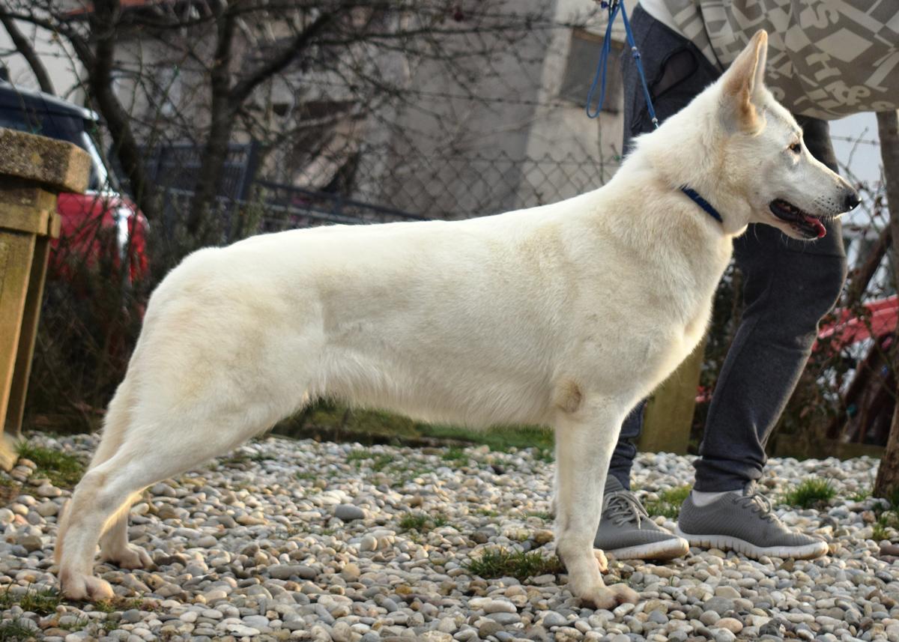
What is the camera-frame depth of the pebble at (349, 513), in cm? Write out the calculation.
Edge pixels: (333, 514), (364, 512)
True size across the view ≈ 13.3 cm
Size in the image = √((364 - 333)² + (514 - 512)²) = 31 px
Focal length ≈ 1020 px
Depth = focal length × true size / size in the image = 1020 × 13.3 / 31 = 437.6 cm
